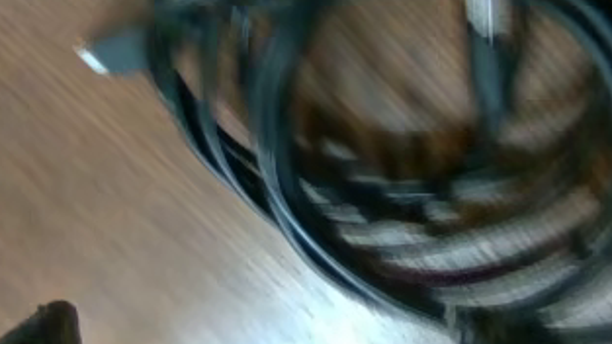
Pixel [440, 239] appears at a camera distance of 169 millimetres.
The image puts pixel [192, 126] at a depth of 162 millimetres.
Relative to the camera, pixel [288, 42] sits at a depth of 141 millimetres.
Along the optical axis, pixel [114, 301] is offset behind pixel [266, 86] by 64 millimetres.
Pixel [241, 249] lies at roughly 187 millimetres from the camera.
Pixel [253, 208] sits 178 millimetres from the camera.
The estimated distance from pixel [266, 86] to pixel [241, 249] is 59 millimetres.
